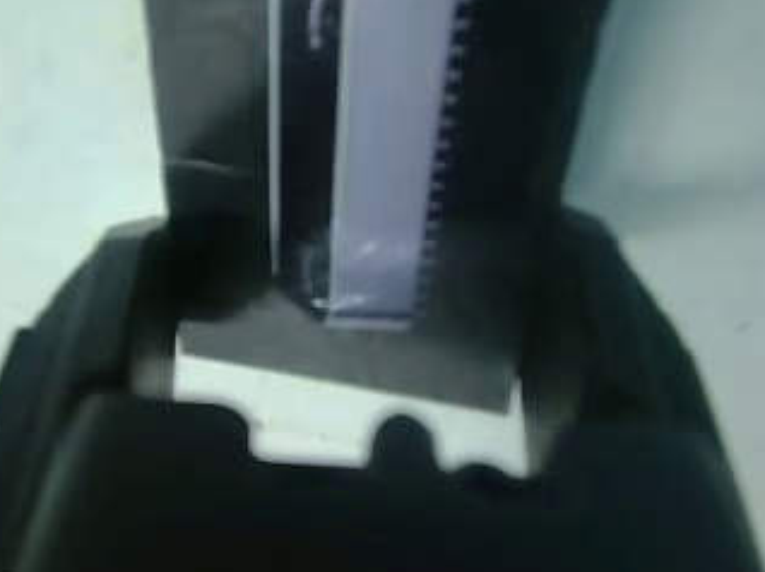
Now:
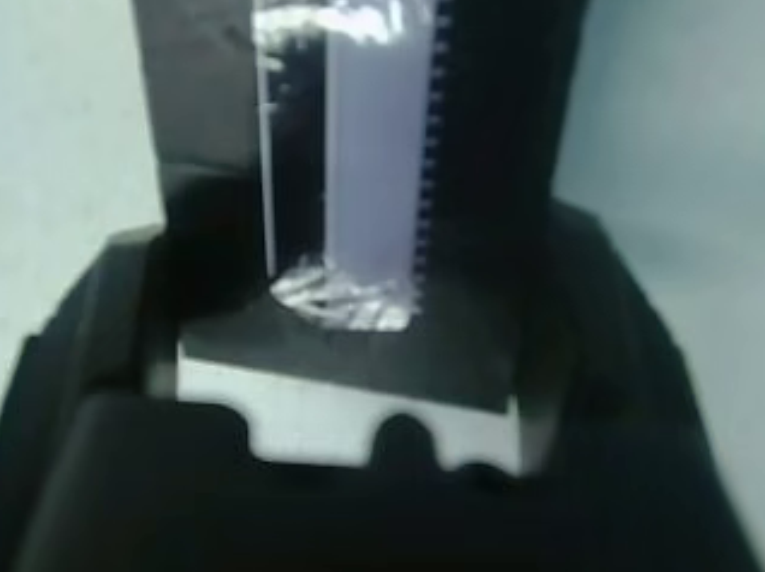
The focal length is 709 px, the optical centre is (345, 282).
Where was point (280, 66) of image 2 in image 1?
moved
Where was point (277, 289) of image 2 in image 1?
moved
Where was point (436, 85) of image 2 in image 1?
moved
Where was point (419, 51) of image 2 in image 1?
moved
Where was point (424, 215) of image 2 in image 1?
moved
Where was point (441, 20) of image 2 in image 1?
moved
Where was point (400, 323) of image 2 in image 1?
moved
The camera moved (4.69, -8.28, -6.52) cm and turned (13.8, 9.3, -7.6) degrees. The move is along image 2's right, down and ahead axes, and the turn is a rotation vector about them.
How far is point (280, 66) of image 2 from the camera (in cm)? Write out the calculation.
In image 1: it moved, so can't triangulate
Depth by eye ≈ 8.5 cm
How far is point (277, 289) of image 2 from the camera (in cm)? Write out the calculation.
In image 1: it moved, so can't triangulate
Depth by eye ≈ 10.1 cm
